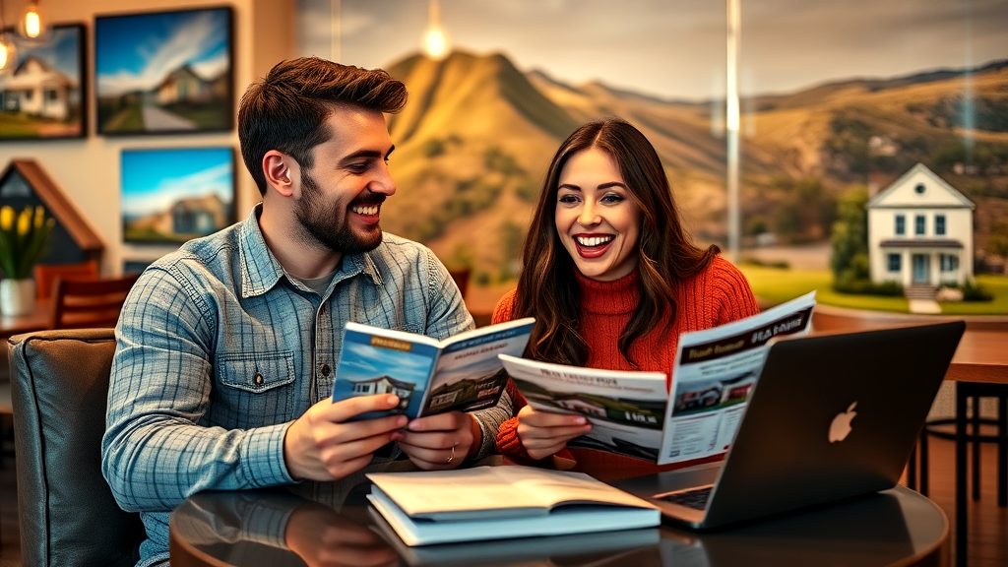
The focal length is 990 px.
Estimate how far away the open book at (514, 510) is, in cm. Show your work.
Endpoints: (385, 520), (650, 503)
Real span ≈ 32.6 cm
Apparent span = sqrt((650 - 385)^2 + (520 - 503)^2) = 266 px
Depth = focal length * real span / apparent span = 990 * 32.6 / 266 = 121.3 cm
